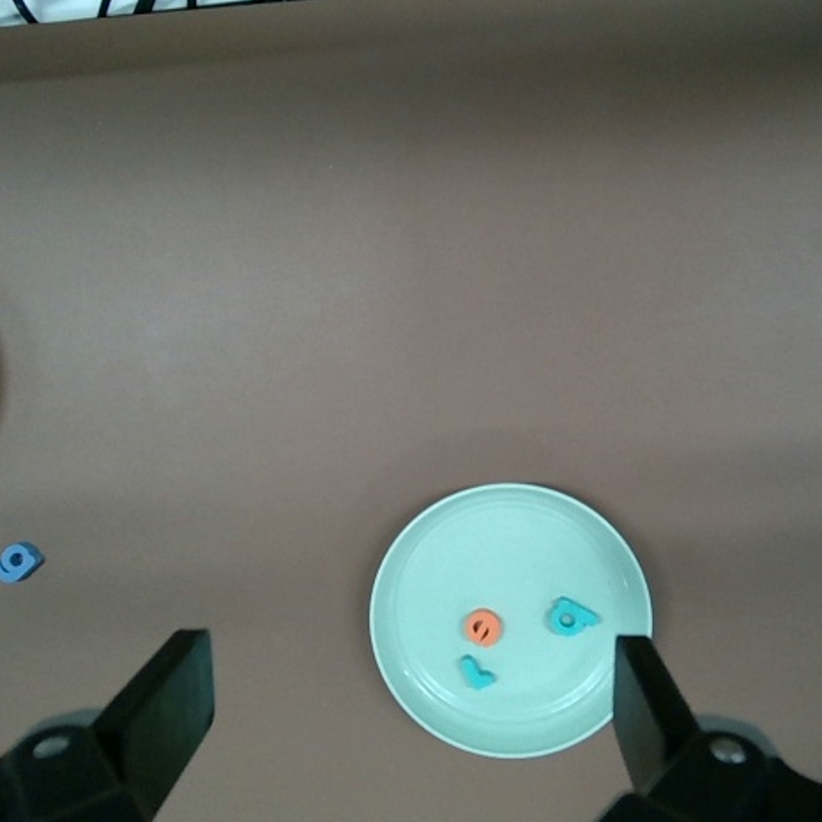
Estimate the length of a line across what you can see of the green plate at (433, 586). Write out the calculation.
Physical span ≈ 19.8 cm
Opposite edges: (446, 742), (566, 496)
Span in pixels = sqrt((566 - 446)^2 + (742 - 496)^2) = 274 px
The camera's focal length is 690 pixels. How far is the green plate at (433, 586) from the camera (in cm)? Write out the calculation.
Depth = focal length * physical span / span in pixels = 690 * 19.8 / 274 = 49.9 cm
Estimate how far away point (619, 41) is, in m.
0.476
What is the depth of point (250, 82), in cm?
49.4
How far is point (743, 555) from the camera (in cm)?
49.1
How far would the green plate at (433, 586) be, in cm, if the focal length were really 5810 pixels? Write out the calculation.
Depth = focal length * physical span / span in pixels = 5810 * 19.8 / 274 = 419.8 cm
